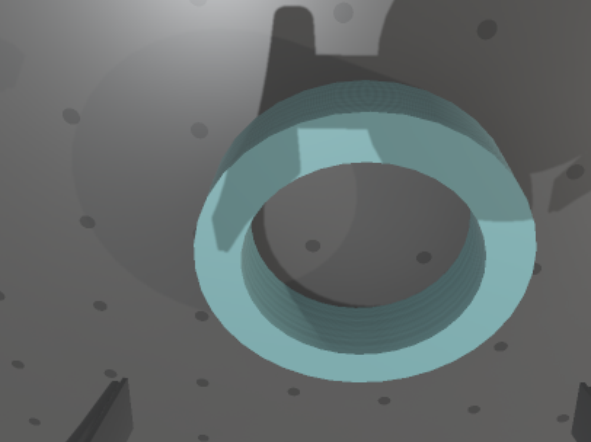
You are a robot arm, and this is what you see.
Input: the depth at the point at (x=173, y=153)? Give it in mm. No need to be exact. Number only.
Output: 179
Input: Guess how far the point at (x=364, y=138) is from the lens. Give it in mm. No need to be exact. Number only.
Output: 146
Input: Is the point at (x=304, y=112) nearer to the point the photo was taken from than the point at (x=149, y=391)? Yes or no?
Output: yes
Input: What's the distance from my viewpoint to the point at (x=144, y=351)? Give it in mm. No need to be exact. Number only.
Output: 233
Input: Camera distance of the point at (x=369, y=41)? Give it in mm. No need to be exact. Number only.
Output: 156
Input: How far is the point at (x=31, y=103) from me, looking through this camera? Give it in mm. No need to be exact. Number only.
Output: 173
